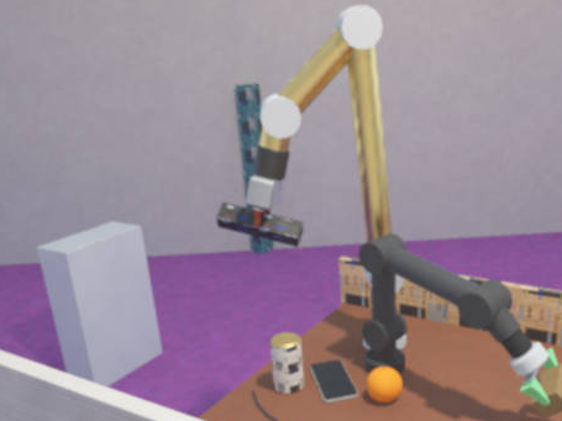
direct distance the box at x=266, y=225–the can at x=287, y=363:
0.3 metres.
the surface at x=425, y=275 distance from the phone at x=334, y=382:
0.3 metres.
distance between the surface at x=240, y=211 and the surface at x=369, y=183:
0.3 metres.
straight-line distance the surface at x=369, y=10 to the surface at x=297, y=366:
0.8 metres.
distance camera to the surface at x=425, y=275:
1.1 metres.
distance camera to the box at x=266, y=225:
1.3 metres.
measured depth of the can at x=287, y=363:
1.3 metres.
